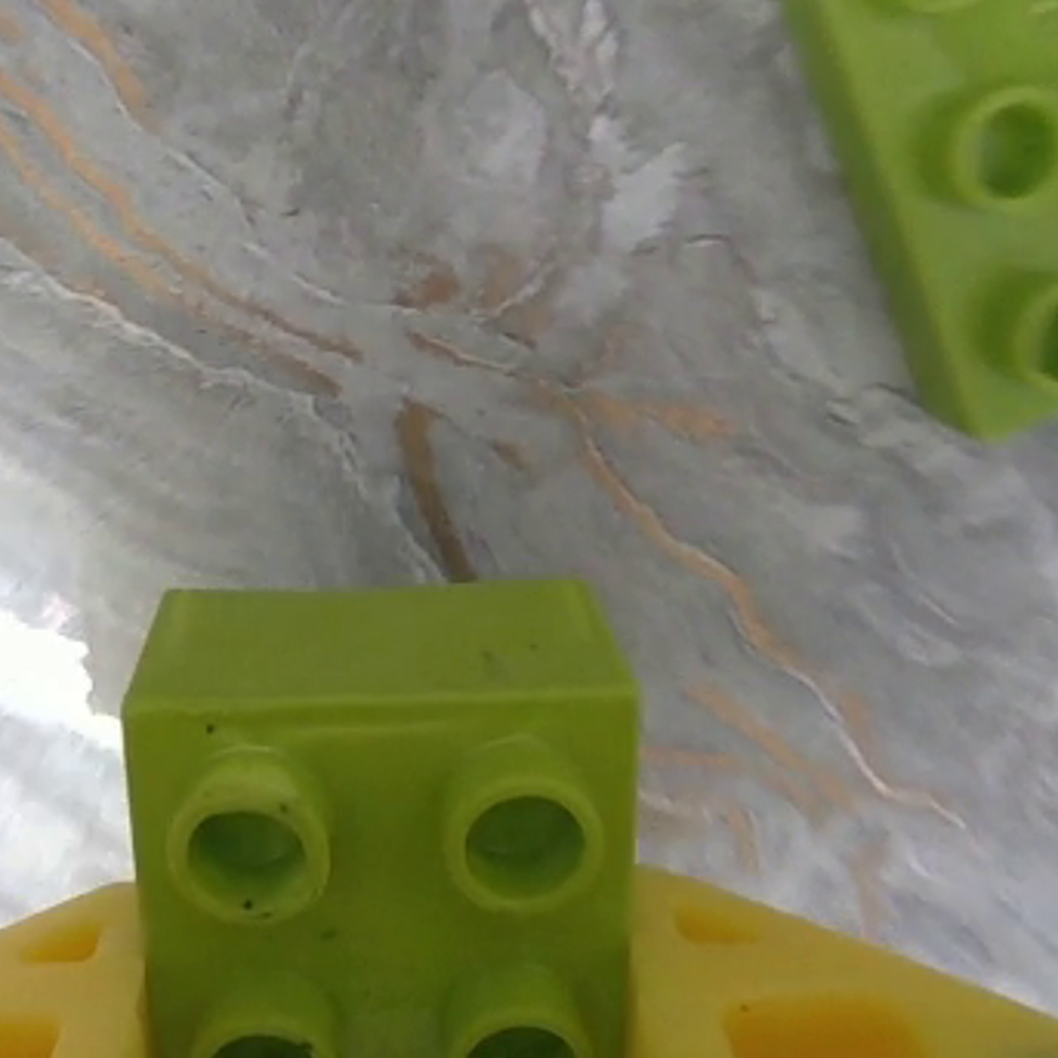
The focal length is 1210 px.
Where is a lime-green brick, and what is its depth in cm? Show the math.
Location: (384, 775)
Endpoints: (140, 902), (627, 902)
Size in pixels = 627 − 140 = 487 px
Physical size ≈ 3.0 cm
Distance = focal length × physical size / size in pixels = 1210 × 3.0 / 487 = 7.5 cm
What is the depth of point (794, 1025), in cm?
7.1
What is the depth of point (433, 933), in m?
0.075
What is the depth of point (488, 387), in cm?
10.9
